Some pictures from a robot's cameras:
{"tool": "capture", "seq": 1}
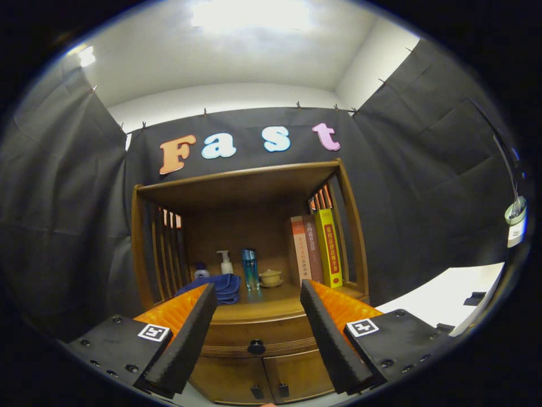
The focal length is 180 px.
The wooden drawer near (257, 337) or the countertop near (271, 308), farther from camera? The countertop.
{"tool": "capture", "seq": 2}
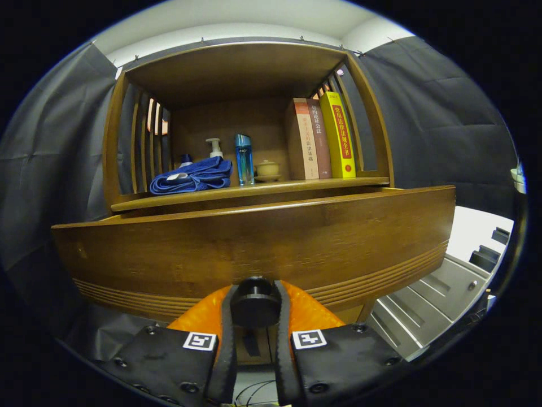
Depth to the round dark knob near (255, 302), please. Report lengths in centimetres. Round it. 11 centimetres.
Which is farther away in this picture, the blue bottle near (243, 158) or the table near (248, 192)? The blue bottle.
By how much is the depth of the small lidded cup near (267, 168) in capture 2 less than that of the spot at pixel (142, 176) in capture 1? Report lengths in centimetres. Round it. 53 centimetres.
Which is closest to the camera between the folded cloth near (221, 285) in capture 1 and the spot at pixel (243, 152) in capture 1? The folded cloth near (221, 285) in capture 1.
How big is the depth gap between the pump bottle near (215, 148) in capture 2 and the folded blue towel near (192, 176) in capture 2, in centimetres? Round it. 23 centimetres.
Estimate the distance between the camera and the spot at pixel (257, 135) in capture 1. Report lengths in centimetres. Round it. 138 centimetres.
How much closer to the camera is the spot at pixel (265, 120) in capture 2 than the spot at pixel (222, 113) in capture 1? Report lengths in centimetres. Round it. 82 centimetres.
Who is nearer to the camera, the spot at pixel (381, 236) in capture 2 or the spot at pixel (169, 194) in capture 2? The spot at pixel (381, 236) in capture 2.
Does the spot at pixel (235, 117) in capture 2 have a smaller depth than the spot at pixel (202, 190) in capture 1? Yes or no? No.
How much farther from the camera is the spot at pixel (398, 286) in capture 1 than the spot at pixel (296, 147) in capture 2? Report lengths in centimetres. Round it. 52 centimetres.
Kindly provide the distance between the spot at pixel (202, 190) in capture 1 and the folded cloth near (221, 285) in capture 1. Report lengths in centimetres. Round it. 36 centimetres.
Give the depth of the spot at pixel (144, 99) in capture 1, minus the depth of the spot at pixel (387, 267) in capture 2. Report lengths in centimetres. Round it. 181 centimetres.
